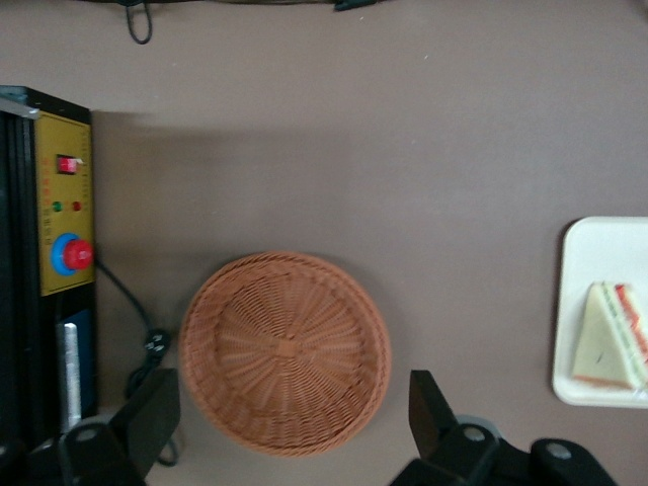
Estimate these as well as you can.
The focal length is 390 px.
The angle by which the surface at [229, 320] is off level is 3 deg.
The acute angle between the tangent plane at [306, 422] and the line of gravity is 48 deg.
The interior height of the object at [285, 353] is 4.6 centimeters.
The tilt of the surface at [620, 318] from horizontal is 49 deg.
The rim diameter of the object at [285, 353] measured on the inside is 27.5 centimeters.
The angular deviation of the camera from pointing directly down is 8 deg.
